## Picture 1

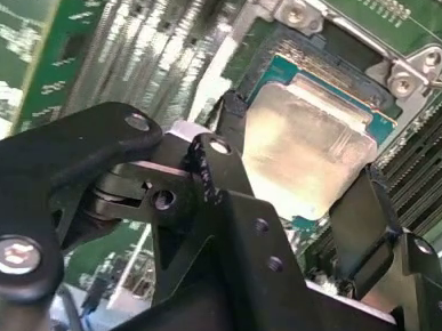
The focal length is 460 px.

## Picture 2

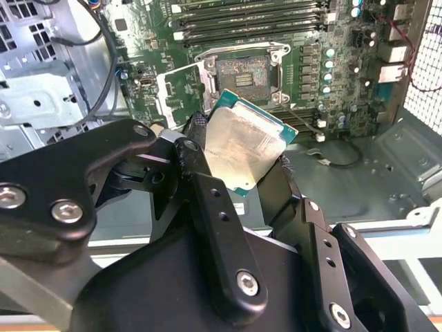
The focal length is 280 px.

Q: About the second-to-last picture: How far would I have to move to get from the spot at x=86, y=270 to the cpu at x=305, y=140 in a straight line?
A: Measured point to point, the spot at x=86, y=270 and the cpu at x=305, y=140 are 14.6 cm apart.
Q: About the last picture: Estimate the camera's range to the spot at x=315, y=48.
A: The spot at x=315, y=48 is at a depth of 28.8 cm.
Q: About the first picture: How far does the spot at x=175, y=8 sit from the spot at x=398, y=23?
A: The actual distance between the spot at x=398, y=23 and the spot at x=175, y=8 is close to 7.5 cm.
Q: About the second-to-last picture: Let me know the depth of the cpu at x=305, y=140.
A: The cpu at x=305, y=140 has a depth from the camera of 14.0 cm.
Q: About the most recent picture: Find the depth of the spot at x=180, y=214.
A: The camera sees the spot at x=180, y=214 at a depth of 9.0 cm.
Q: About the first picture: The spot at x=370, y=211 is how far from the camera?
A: The distance between the lens and the spot at x=370, y=211 is 13.2 cm.
